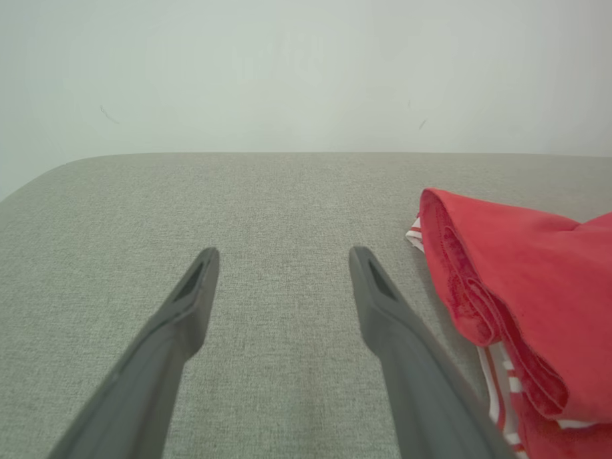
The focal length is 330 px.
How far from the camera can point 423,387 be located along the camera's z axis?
0.067 m

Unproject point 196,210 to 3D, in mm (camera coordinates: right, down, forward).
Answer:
(-105, -18, 308)

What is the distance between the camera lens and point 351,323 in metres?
0.208

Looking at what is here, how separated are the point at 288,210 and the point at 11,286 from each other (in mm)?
234

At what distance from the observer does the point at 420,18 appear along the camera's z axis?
0.559 metres

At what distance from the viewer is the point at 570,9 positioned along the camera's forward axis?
0.567 meters

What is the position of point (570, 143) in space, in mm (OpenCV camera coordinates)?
(538, -175, 689)

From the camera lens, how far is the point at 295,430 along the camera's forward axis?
6.32 inches

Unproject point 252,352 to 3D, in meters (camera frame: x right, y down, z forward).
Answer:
(-0.031, 0.074, 0.190)

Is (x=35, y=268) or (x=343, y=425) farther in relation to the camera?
(x=35, y=268)

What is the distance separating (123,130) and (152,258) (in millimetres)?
471

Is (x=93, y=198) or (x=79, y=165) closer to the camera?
(x=93, y=198)

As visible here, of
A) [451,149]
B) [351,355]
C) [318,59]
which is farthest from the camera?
[451,149]

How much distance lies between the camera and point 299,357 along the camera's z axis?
0.619 feet

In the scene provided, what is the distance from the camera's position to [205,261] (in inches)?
3.81

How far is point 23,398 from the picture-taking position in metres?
0.160

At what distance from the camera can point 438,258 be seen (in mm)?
230

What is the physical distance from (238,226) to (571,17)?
0.687 m

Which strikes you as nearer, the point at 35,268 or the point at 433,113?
the point at 35,268

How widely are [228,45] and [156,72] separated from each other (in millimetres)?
138

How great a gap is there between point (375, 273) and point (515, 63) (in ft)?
2.270

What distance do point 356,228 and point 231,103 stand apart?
1.412 feet

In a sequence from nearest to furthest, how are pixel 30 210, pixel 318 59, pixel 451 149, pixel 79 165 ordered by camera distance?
pixel 30 210 < pixel 79 165 < pixel 318 59 < pixel 451 149
